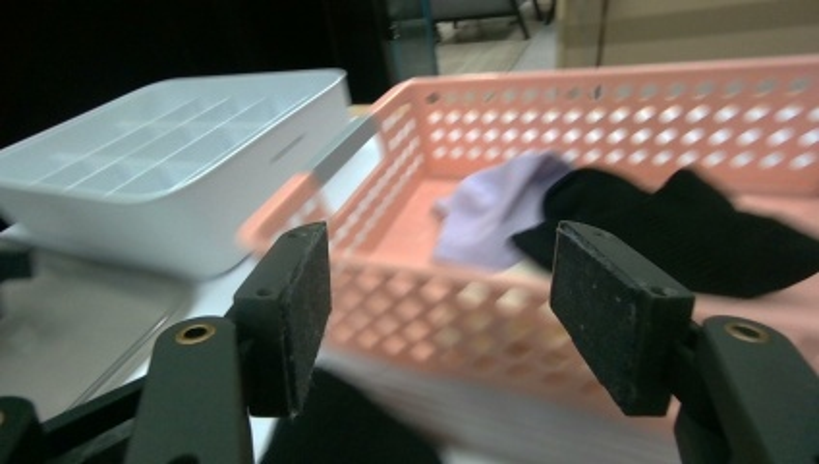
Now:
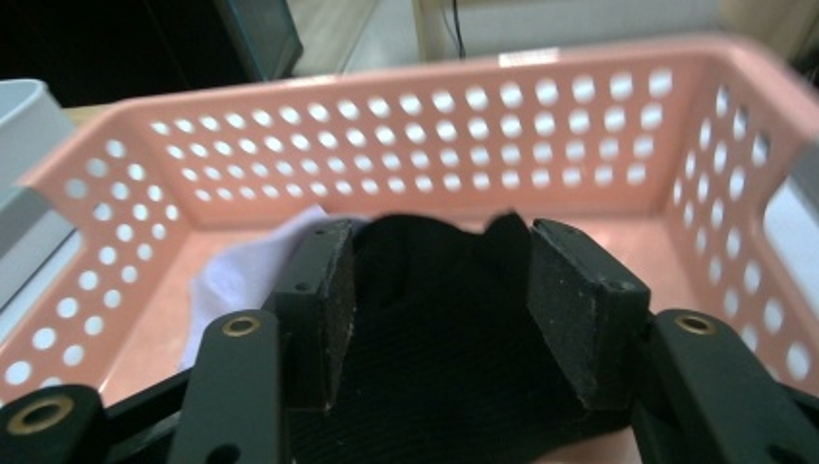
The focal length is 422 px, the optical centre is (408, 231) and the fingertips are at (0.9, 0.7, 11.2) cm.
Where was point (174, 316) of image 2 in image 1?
[418, 223]
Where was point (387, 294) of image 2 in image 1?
[593, 209]
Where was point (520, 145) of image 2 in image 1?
[703, 130]
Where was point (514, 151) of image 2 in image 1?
[697, 134]
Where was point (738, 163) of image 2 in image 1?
out of view
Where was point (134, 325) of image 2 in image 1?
[387, 230]
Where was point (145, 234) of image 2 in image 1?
[402, 172]
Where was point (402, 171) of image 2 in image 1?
[601, 144]
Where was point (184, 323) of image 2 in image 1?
[427, 226]
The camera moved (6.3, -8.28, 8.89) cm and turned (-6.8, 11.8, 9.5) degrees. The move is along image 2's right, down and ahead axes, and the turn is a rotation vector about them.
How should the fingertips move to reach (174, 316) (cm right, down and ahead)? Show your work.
In image 1: (418, 223)
Lens distortion: small
Without the rotation = (418, 223) rotated by (6.8, -11.8, -9.5) degrees = (324, 178)
Disparity in x = 324 - 174 = 150 px
Pixels from centre = 324 - 408 = -84 px
Depth = (focal length · move right - pixels from centre · move ahead) / disparity = (422 · 6.3 - (-84) · 8.89) / 150 = (2658.6 - (-746.76)) / 150 = 3405.36 / 150 = 22.7 cm
Right of the camera = (x - centre x) · depth / focal length = (174 - 408) · 22.7 / 422 = -12.6 cm
Down from the camera = (y - centre y) · depth / focal length = (316 - 231) · 22.7 / 422 = 4.6 cm
Offset = (right, down, depth) - fingertips = (-12.6, 4.6, 22.7) - (0.9, 0.7, 11.2) = (-13.5, 3.9, 11.5) cm
Between the fingers? no
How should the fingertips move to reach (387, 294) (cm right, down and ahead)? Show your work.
In image 1: (593, 209)
Lens distortion: small
Without the rotation = (593, 209) rotated by (6.8, -11.8, -9.5) degrees = (489, 139)
Disparity in y = 139 - 294 = -155 px
Pixels from centre = 139 - 231 = -92 px
Depth = (focal length · move down - pixels from centre · move ahead) / disparity = (422 · (-8.28) - (-92) · 8.89) / (-155) = (-3494.16 - (-817.88)) / (-155) = -2676.28 / (-155) = 17.3 cm
Right of the camera = (x - centre x) · depth / focal length = (387 - 408) · 17.3 / 422 = -0.9 cm
Down from the camera = (y - centre y) · depth / focal length = (294 - 231) · 17.3 / 422 = 2.6 cm
Offset = (right, down, depth) - fingertips = (-0.9, 2.6, 17.3) - (0.9, 0.7, 11.2) = (-1.8, 1.9, 6.1) cm
Between the fingers? no
